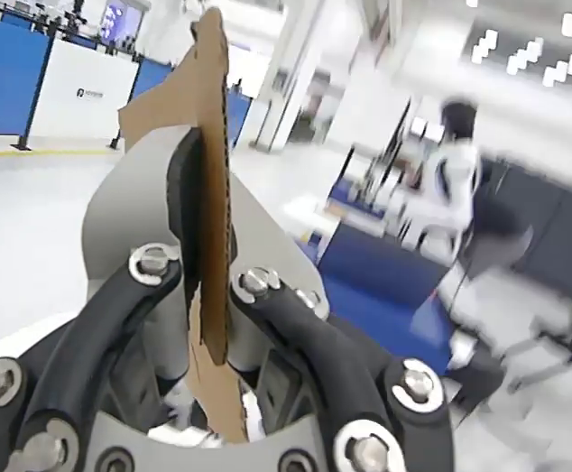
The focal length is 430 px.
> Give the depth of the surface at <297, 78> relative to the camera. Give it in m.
7.10 m from the camera.
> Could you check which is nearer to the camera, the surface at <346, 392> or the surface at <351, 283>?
The surface at <346, 392> is nearer.
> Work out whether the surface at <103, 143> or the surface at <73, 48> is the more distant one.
I'd go with the surface at <103, 143>.
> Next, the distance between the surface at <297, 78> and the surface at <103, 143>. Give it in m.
They're about 3.82 m apart.
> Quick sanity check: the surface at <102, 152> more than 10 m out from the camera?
no
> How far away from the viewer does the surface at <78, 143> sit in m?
It's about 4.19 m away.
